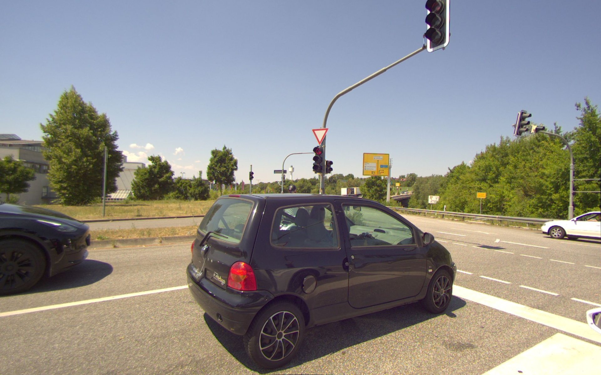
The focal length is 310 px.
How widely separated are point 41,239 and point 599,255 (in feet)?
42.4

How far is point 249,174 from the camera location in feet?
73.4

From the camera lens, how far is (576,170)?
23773 millimetres

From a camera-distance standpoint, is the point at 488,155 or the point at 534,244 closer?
the point at 534,244

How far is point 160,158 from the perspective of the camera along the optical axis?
42496mm

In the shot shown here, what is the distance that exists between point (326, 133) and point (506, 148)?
119ft

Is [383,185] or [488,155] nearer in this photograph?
[488,155]

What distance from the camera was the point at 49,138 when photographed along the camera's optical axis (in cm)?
2251

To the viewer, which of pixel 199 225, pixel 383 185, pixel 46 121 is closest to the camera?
pixel 199 225

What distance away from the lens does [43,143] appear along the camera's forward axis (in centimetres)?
2261

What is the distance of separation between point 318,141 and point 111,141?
17889 mm

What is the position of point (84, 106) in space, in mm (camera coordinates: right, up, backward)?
(-16206, 5951, -22835)

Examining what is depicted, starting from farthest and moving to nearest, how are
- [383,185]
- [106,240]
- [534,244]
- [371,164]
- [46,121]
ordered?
[383,185]
[371,164]
[46,121]
[534,244]
[106,240]

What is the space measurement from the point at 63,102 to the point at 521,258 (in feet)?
90.7

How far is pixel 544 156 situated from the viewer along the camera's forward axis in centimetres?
2999

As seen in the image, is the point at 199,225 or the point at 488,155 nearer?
the point at 199,225

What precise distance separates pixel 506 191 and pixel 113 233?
38.8m

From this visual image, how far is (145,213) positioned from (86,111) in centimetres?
1303

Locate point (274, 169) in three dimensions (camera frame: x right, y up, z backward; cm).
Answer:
(-310, 209, -3381)

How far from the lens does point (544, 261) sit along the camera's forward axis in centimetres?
738

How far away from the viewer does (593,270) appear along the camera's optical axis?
6565mm

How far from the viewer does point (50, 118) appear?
72.8ft

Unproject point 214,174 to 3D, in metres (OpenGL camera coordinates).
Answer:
(-12.62, 2.03, -43.94)
